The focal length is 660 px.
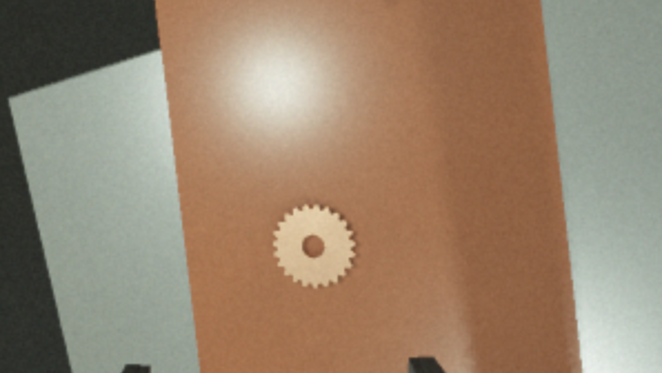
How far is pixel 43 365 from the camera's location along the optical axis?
1415mm

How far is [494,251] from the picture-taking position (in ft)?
1.416

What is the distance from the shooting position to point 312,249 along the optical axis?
453 mm

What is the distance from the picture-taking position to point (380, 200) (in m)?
0.442

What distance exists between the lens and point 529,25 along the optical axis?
0.416m
